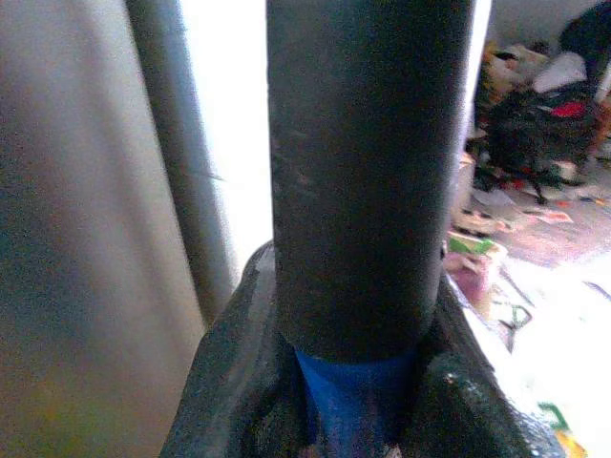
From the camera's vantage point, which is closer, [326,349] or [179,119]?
[326,349]

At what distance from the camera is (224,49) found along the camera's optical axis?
1.603ft

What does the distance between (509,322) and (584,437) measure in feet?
1.292

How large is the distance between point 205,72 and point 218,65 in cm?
3.5

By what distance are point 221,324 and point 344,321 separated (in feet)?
0.075

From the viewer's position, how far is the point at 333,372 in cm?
5.9

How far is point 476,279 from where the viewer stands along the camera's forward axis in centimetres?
75.8

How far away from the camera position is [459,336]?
0.062 meters

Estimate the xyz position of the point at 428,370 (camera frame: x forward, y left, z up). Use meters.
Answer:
(0.061, -0.019, -0.023)

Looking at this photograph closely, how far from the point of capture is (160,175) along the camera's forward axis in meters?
0.543

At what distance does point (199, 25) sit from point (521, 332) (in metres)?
1.233

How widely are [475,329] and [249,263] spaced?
0.043 m

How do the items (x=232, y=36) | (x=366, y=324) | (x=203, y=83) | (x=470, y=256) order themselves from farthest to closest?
(x=470, y=256), (x=203, y=83), (x=232, y=36), (x=366, y=324)

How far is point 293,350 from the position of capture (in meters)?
0.061

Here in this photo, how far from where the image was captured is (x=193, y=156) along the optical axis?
0.620 metres

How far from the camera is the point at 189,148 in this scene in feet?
2.012

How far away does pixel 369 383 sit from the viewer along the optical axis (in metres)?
0.060

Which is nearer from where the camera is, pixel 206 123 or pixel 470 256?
pixel 206 123

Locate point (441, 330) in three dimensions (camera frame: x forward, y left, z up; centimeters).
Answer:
(6.3, -2.2, -1.8)

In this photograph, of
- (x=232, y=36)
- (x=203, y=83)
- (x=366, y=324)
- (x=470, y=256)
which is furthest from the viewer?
(x=470, y=256)

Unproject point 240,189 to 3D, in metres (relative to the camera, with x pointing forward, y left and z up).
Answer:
(0.587, 0.099, 0.051)

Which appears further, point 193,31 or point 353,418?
point 193,31
